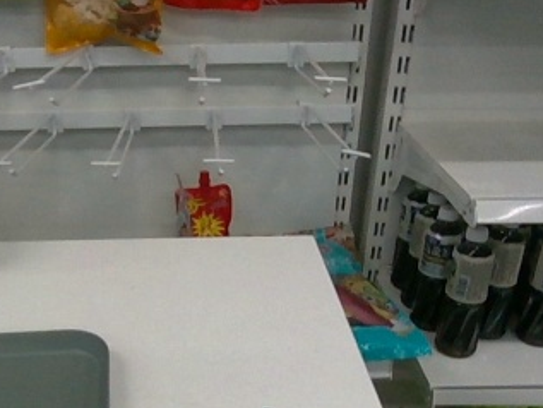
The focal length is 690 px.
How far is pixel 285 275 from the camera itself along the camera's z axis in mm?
673

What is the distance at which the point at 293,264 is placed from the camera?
69.1cm

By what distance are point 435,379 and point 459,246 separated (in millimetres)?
196

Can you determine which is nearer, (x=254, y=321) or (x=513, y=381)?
(x=254, y=321)

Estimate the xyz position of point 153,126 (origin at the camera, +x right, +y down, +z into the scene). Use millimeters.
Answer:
(-193, -124, 1111)

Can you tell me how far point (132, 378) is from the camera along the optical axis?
0.507 meters

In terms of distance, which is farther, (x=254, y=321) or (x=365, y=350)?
(x=365, y=350)

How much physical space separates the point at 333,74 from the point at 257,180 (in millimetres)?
209

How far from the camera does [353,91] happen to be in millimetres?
1151

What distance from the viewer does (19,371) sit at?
498 millimetres

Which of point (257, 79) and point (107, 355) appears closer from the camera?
point (107, 355)

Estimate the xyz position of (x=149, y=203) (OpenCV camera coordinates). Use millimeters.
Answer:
(-211, -1, 1168)

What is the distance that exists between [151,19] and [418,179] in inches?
18.23

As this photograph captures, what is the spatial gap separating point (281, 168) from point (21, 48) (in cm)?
45.7

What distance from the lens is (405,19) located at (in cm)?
111.8

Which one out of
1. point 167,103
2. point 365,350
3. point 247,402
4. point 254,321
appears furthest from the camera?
point 167,103

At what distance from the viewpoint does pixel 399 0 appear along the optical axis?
110.6 centimetres

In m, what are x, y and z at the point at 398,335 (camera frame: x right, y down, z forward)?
(0.172, 0.182, 0.953)

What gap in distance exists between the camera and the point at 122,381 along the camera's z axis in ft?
1.653

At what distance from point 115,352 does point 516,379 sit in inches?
27.37

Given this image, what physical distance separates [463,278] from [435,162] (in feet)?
0.566

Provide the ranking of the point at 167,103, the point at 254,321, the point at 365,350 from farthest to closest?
the point at 167,103, the point at 365,350, the point at 254,321

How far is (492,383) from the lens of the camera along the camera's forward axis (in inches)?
39.77
